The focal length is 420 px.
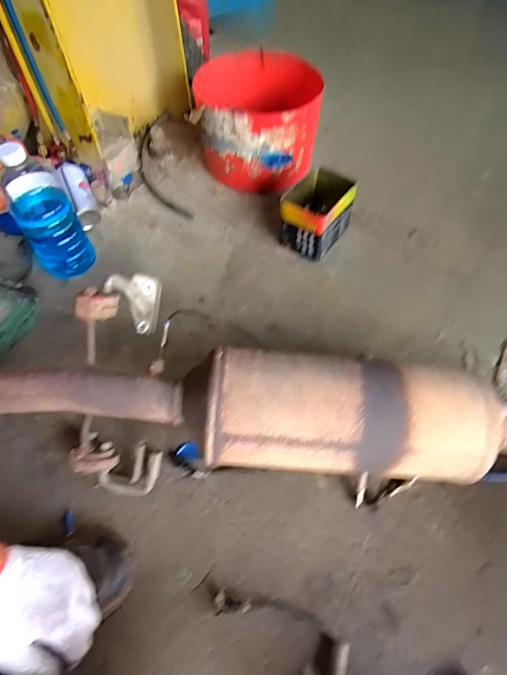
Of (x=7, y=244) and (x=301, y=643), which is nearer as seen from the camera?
(x=301, y=643)

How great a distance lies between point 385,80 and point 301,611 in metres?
1.237

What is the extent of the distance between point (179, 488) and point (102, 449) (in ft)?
0.401

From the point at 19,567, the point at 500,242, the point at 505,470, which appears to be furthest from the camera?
the point at 500,242

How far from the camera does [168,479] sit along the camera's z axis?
0.608m

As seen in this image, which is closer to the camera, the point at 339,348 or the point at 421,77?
the point at 339,348

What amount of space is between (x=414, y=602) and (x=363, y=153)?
39.95 inches

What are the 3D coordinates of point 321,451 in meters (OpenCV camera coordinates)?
(0.080, 0.133, 0.492)

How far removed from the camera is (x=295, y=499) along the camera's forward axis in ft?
1.928

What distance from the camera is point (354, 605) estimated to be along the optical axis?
518 mm

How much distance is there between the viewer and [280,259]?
83.7cm

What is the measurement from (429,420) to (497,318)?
15.21 inches

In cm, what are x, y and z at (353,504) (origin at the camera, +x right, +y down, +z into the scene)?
(13.9, 23.1, 58.0)

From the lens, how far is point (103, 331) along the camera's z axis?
2.453 feet

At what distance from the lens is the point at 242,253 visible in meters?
0.847

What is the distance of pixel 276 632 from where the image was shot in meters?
0.501

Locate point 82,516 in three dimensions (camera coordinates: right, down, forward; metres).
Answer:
(-0.237, 0.249, 0.582)

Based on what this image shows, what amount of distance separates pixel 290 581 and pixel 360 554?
0.099 metres

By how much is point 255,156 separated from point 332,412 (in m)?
0.597

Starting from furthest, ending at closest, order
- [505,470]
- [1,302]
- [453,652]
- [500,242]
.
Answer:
[500,242], [1,302], [505,470], [453,652]

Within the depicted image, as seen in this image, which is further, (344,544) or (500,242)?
(500,242)

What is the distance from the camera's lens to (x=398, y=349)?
0.722m

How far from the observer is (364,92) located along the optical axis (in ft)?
3.674
